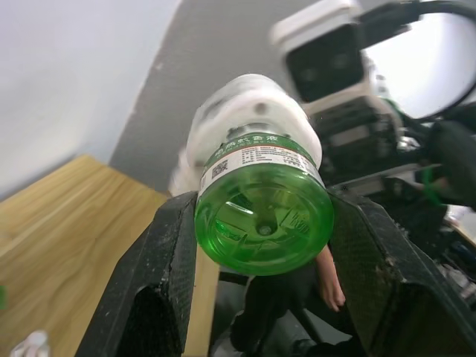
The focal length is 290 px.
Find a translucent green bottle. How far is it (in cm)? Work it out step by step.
Location: (265, 212)
Endpoints: (264, 133), (264, 274)
Apparent size = 274 - 133 = 141 px
Real size: about 4.9 cm
Distance = focal length * real size / apparent size = 290 * 4.9 / 141 = 10.1 cm
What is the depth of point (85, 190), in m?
0.437
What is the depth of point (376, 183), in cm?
17.4
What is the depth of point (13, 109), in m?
0.290
